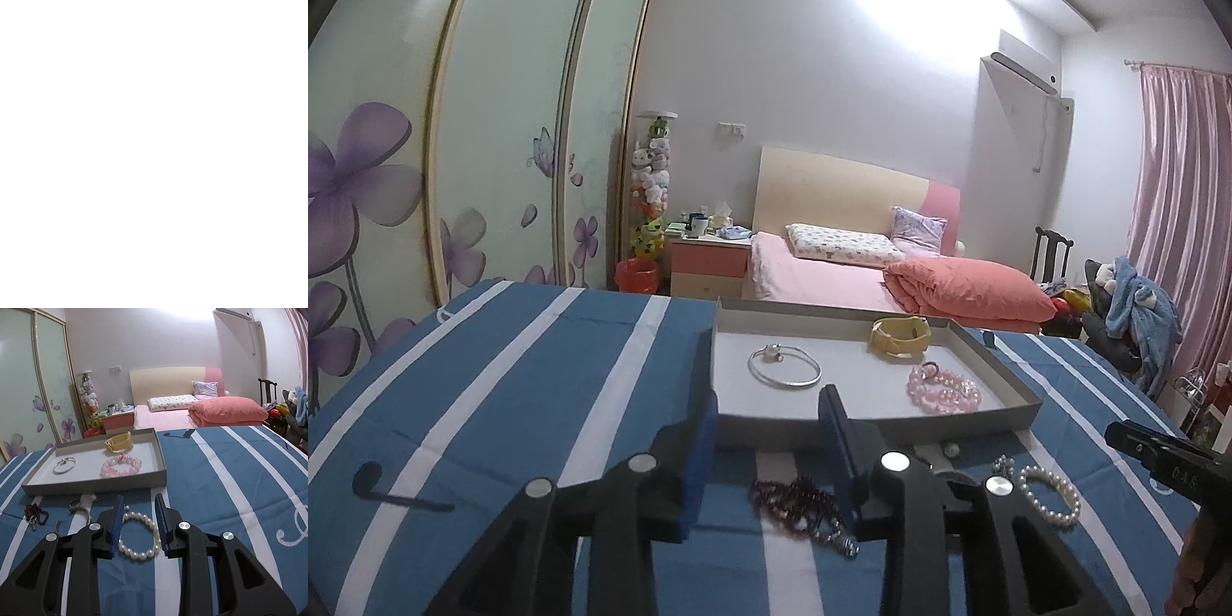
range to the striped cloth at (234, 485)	0.23 meters
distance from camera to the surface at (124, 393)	2.03 meters
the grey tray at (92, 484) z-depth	0.23 meters
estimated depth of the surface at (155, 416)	1.59 meters
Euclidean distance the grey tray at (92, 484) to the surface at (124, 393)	2.13 meters
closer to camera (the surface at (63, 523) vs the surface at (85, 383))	The surface at (63, 523)
